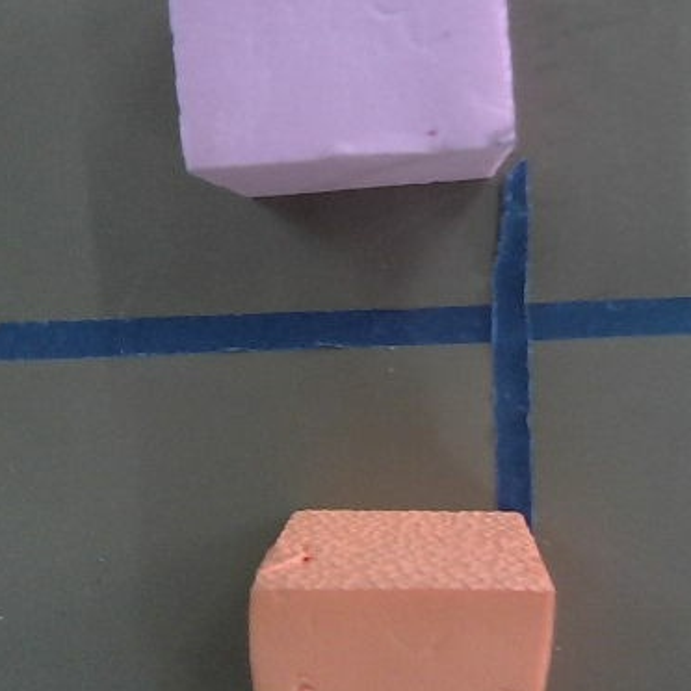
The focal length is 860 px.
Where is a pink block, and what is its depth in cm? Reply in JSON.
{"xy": [337, 13], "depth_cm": 15.9}
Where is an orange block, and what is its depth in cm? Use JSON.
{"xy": [402, 626], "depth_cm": 16.2}
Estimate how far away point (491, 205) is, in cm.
22.0
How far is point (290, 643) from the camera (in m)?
0.162
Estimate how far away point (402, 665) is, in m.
0.162
